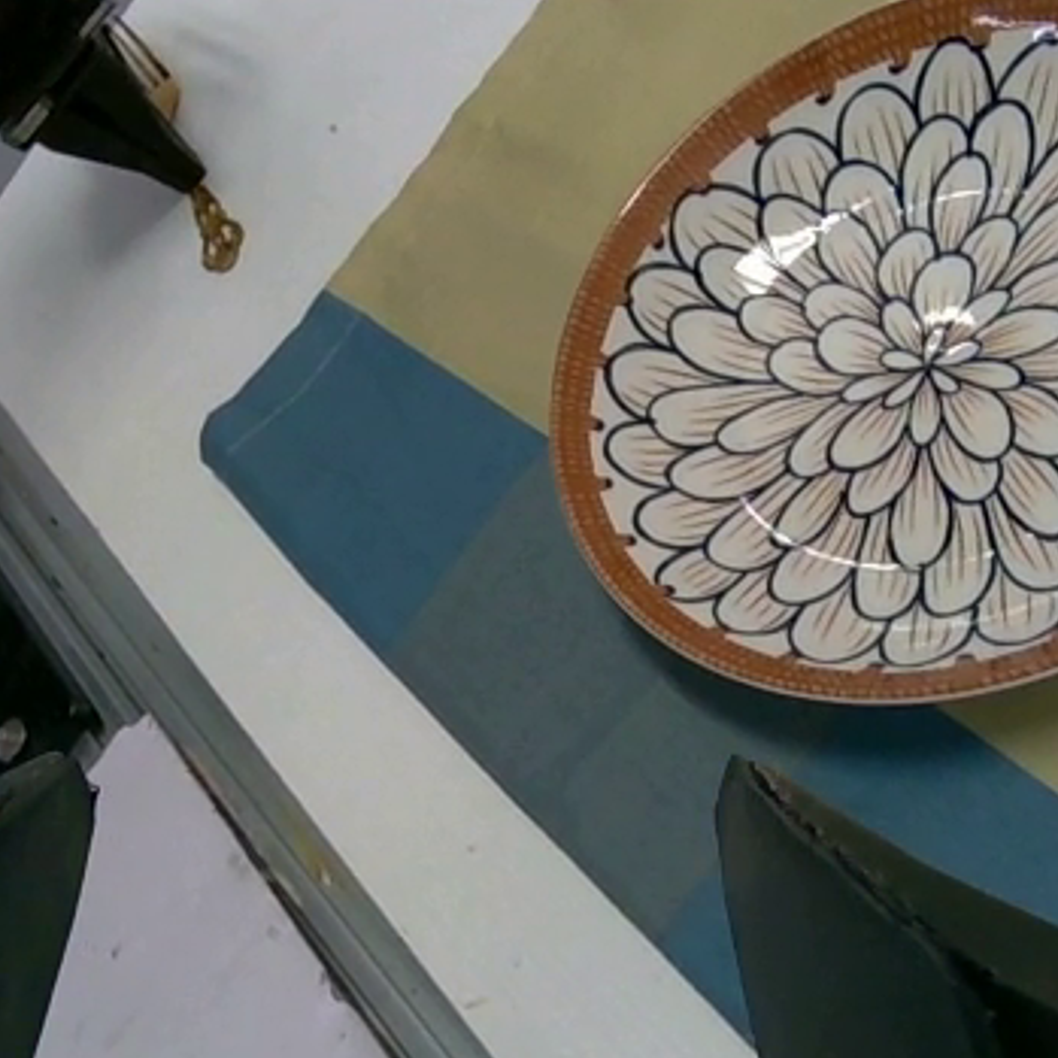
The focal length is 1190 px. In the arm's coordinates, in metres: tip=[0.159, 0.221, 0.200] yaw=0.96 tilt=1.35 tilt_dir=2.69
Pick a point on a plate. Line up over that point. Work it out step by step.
Plate: at (1001, 316)
Going straight down, the gripper lands at: (858, 977)
Error right in the picture ≈ 0.063 m
Error up in the picture ≈ 0.165 m
Picture right, in the arm's axes = (cos(yaw), sin(yaw)) = (cos(0.96), sin(0.96)) = (0.574, 0.819)
Picture up, in the arm's axes = (-sin(yaw), cos(yaw)) = (-0.819, 0.574)
Move = error right × picture right + error up × picture up = 0.063 × (0.574, 0.819) + 0.165 × (-0.819, 0.574) = (-0.099, 0.146) m
Target = tip + move = (0.159, 0.221) + (-0.099, 0.146) = (0.060, 0.367) m
Length of the move = √((-0.099)² + 0.146²) = 0.176 m
Lined up before moving (within 0.02 m)? 0.176 ≥ 0.02, so no
